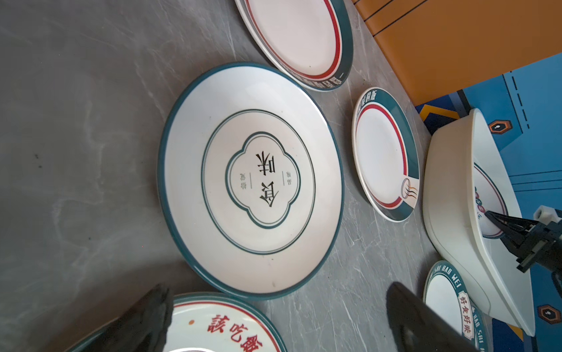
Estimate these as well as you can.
Query: How far into the scene is the point at [491, 296], counting from the camera?
[a] 46.4 cm [b] 87.4 cm
Result: [a] 46.4 cm
Query: Along the viewing direction, how far away is the point at [418, 218]?
[a] 44.1 cm [b] 73.1 cm
Result: [a] 44.1 cm
Query: How much depth separates the point at [141, 100] from the point at [241, 56]?
[a] 22.8 cm [b] 42.8 cm [c] 12.1 cm [d] 6.5 cm
Result: [d] 6.5 cm
Query: which is deeper the point at [186, 37] or the point at [403, 325]
[a] the point at [186, 37] [b] the point at [403, 325]
Result: [a] the point at [186, 37]
Query: How far does the camera sit from the point at [435, 221]?
[a] 42.0 cm [b] 23.9 cm [c] 73.8 cm
Result: [a] 42.0 cm
Query: Using depth, how far is the point at [491, 296] from the point at [241, 56]?
[a] 99.3 cm [b] 62.8 cm
Result: [b] 62.8 cm
